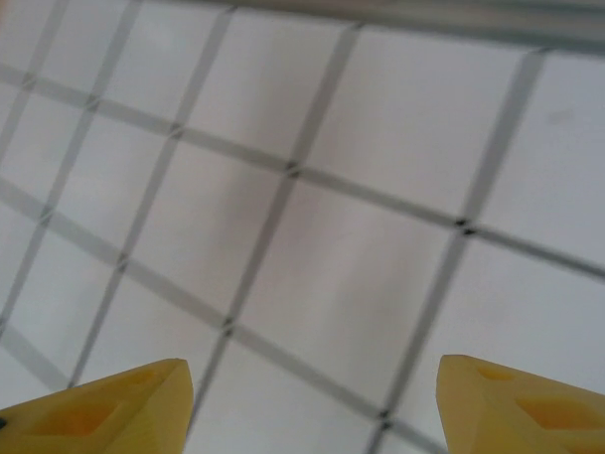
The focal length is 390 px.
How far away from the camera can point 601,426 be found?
0.196 feet

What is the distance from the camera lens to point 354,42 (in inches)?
9.05

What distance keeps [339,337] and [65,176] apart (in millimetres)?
262

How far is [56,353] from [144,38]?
24.9cm

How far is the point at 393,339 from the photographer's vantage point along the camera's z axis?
0.624 ft

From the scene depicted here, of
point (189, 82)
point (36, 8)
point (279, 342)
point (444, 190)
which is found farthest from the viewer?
point (36, 8)

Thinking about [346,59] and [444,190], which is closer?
[444,190]

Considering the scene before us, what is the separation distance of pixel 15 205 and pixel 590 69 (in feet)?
1.37

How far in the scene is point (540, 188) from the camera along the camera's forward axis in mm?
176

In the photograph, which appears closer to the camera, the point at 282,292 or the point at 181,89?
the point at 282,292

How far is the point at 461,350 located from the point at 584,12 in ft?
0.55

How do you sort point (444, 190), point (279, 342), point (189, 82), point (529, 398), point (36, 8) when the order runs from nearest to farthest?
point (529, 398) < point (444, 190) < point (279, 342) < point (189, 82) < point (36, 8)

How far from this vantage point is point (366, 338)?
196 millimetres

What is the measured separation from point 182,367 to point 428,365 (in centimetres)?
13.2

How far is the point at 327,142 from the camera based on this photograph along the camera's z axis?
0.23 meters

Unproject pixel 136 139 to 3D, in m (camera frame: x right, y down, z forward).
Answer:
(-0.123, -0.065, 0.291)

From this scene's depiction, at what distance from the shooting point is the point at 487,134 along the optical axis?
0.622 ft

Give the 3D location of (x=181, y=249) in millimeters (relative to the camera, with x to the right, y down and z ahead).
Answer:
(-79, 15, 255)

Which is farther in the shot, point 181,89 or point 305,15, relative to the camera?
point 181,89

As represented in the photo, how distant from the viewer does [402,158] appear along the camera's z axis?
0.20 meters

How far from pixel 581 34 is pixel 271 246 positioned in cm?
18.5

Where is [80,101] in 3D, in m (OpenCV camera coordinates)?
(-0.185, -0.105, 0.328)

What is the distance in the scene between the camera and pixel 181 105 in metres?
0.28
